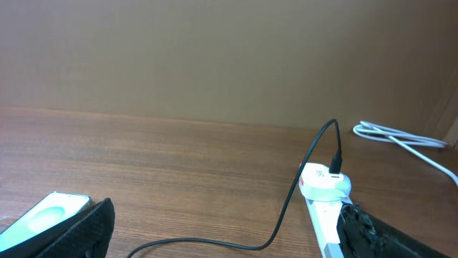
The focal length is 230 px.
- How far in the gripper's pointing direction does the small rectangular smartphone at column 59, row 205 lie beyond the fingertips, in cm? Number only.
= 17.8
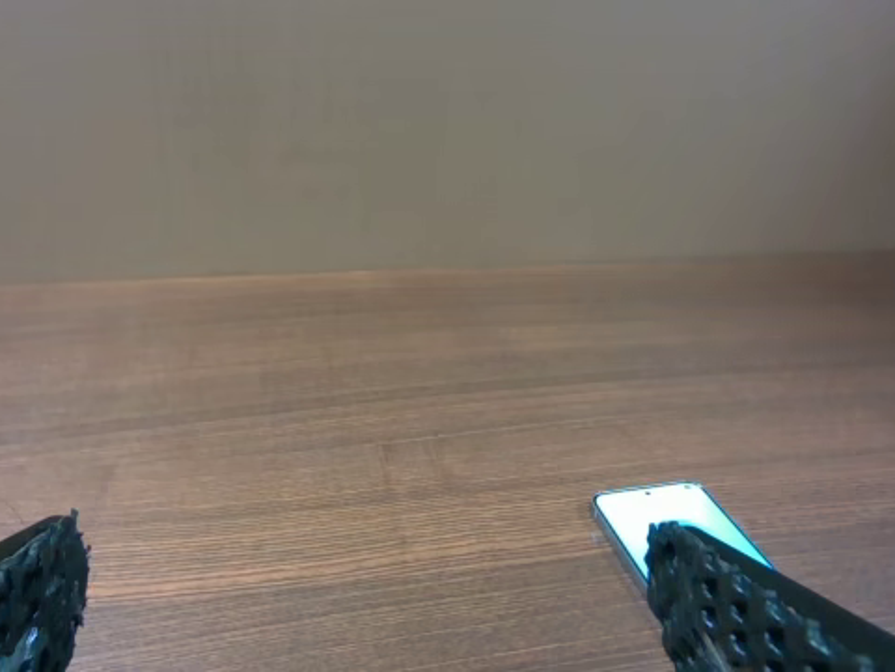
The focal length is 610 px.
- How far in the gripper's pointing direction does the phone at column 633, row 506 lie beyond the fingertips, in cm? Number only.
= 19.5
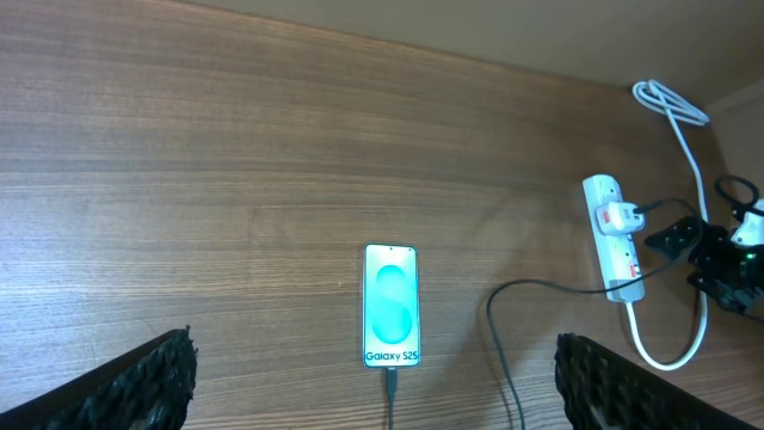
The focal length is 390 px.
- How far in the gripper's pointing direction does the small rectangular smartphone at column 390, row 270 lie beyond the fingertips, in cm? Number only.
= 33.6
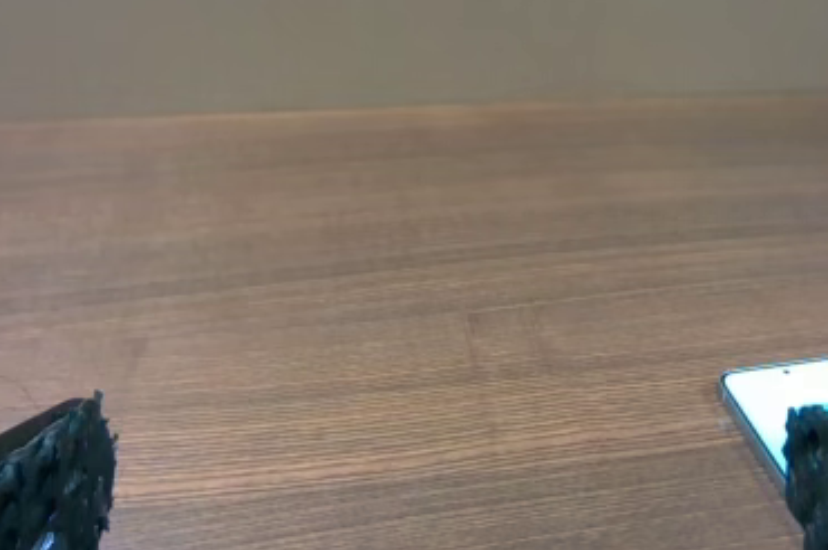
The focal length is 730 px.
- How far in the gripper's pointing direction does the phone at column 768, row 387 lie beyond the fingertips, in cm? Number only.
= 19.5
